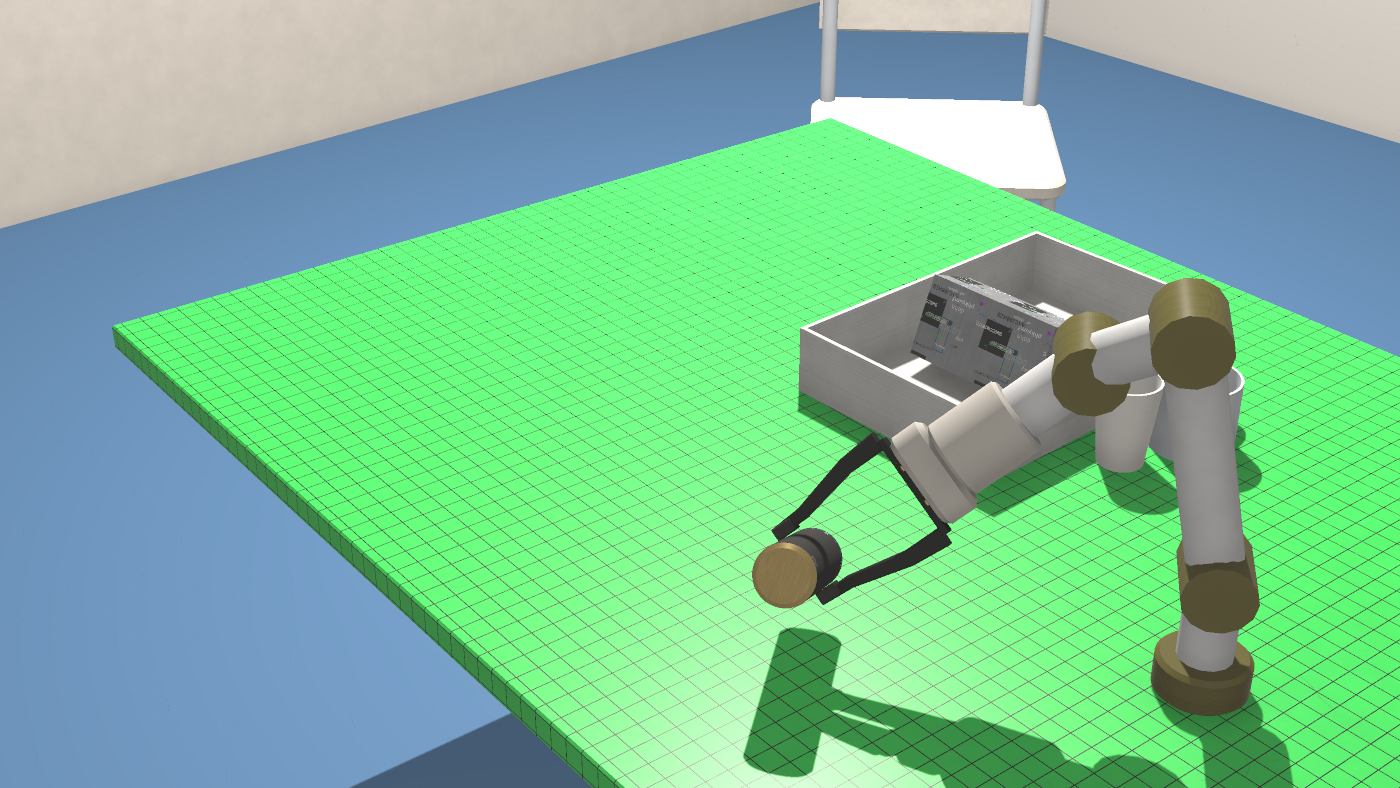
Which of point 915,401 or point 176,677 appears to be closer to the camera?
point 915,401

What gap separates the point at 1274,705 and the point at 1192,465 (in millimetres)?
243

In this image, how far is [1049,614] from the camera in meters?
1.620

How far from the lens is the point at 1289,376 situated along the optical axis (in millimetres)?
2003

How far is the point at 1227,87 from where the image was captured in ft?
16.014

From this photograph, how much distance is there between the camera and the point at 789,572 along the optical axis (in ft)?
4.844

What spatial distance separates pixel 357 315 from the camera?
213.5 cm

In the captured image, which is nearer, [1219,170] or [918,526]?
[918,526]

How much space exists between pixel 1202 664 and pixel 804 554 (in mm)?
334

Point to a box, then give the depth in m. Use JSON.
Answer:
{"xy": [982, 332], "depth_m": 1.929}

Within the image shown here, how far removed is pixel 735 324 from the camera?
2.113 metres

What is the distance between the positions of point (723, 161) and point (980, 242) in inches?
16.47

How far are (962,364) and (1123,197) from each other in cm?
245.2

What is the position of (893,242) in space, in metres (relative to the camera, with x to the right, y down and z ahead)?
(0.242, -0.189, 2.312)

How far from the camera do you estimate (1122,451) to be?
1.814m

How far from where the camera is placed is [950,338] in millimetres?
1958

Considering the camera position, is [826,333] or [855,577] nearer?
[855,577]

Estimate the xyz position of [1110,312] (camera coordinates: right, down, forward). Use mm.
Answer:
(467, -93, 2105)

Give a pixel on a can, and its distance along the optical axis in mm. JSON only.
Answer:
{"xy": [796, 567], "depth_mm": 1475}
